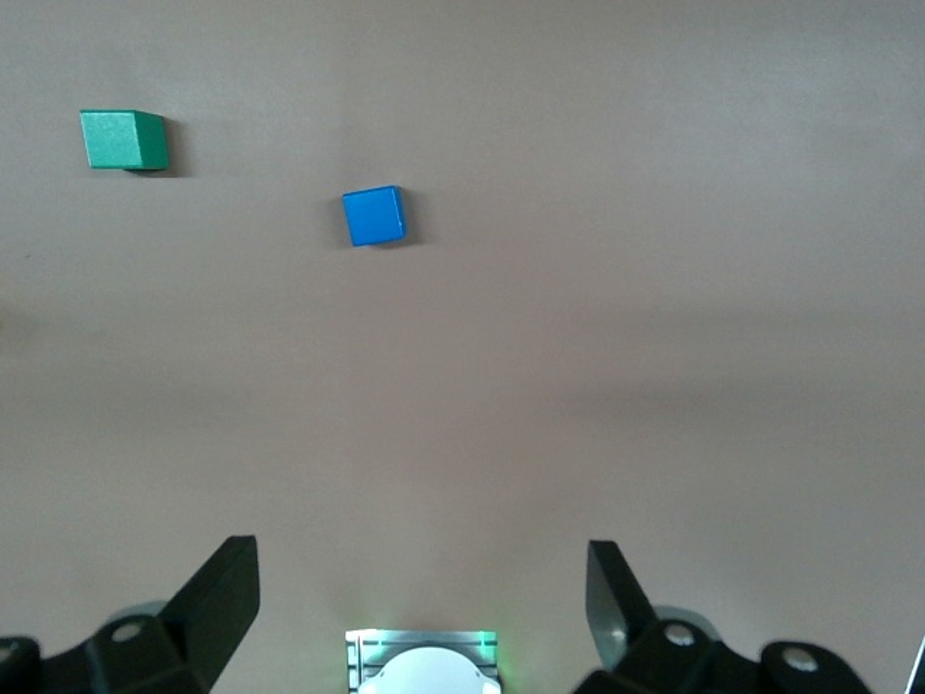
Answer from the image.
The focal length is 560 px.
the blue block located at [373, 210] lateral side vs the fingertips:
Left.
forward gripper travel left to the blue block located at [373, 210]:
37.9 cm.
